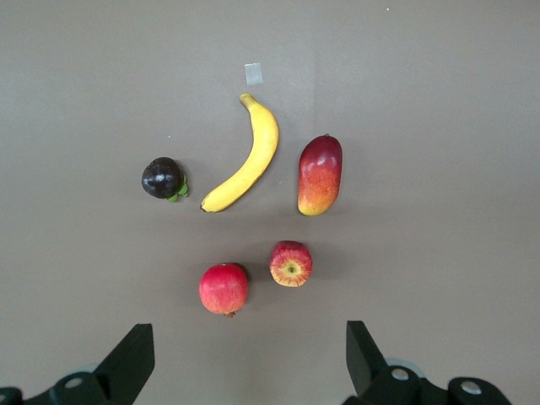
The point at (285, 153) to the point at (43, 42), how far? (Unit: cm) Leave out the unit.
40
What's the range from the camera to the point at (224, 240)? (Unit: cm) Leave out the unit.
54
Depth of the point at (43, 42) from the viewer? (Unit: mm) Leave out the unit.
487
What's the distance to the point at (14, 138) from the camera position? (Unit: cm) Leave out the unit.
52
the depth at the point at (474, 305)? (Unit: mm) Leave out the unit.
556
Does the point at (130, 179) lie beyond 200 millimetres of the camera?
Yes
